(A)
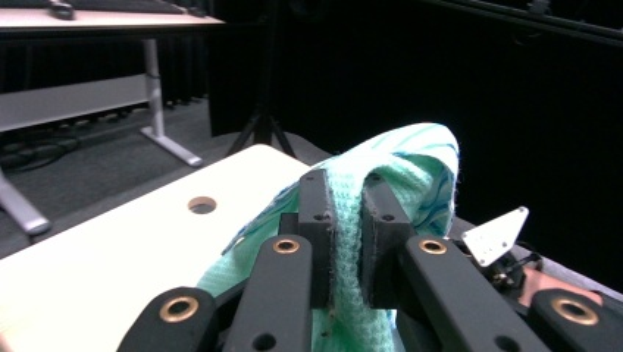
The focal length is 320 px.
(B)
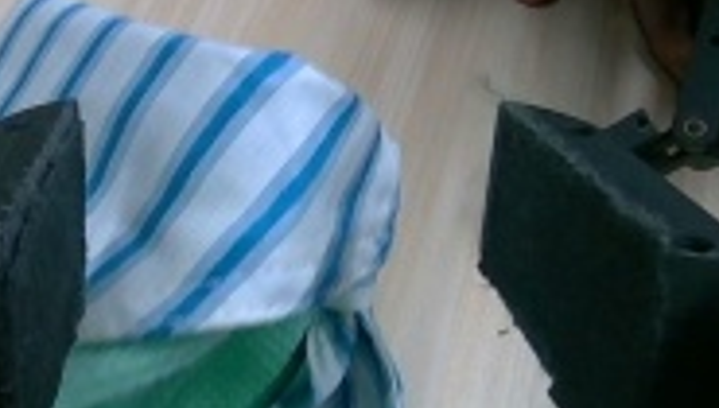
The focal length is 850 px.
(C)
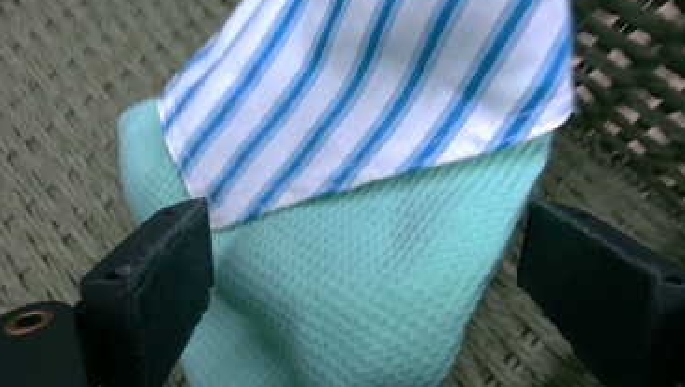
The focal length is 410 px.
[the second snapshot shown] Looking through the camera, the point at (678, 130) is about 22.2 centimeters away.
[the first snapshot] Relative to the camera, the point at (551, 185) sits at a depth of 119.4 centimeters.
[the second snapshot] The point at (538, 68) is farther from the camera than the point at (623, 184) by 20.6 centimeters.
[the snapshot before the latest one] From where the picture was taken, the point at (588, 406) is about 8.8 centimeters away.
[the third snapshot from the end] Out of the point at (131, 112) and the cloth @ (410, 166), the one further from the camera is the point at (131, 112).
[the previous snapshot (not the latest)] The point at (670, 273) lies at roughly 7.5 centimeters from the camera.
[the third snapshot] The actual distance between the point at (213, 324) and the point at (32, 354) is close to 7.3 centimeters.
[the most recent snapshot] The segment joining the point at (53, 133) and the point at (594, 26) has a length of 22.1 centimeters.
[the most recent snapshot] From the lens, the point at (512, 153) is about 10.4 centimeters away.
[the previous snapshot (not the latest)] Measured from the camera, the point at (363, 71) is 26.6 centimeters away.
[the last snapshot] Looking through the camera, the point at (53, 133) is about 18.1 centimeters away.
